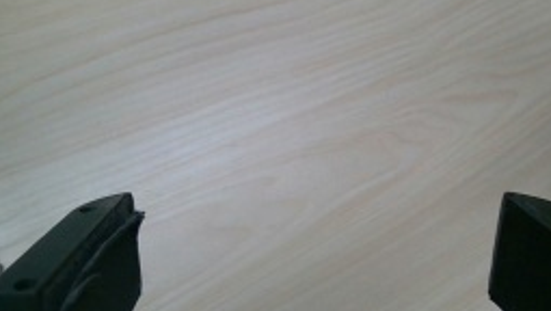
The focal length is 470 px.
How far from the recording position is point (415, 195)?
316mm

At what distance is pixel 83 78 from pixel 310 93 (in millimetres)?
140

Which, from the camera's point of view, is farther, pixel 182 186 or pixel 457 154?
pixel 457 154

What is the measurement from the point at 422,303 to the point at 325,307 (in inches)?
2.64

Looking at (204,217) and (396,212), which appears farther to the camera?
(396,212)

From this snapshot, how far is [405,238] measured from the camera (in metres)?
0.305

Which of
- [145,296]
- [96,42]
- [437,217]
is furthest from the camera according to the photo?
[437,217]

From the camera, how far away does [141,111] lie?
279 millimetres

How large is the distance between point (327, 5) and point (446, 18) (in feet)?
0.319

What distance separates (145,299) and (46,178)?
86 mm

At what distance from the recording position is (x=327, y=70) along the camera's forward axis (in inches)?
12.71

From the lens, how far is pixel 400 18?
353mm

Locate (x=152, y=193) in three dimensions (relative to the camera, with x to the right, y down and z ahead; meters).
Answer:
(-0.071, 0.022, 0.268)

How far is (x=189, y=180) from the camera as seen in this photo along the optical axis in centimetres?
27.5

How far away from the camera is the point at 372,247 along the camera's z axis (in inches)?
11.67

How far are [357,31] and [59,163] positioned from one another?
8.48 inches

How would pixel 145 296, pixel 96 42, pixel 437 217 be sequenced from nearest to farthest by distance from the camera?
pixel 145 296 → pixel 96 42 → pixel 437 217

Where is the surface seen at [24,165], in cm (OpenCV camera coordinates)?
(-13.7, 0.5, 25.2)

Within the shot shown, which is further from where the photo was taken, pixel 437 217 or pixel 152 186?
pixel 437 217

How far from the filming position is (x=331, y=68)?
0.324 meters

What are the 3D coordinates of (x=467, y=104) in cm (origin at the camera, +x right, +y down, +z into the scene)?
(14.1, -3.7, 34.9)

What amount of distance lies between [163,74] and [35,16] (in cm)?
7.9

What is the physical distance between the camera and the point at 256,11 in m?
0.320
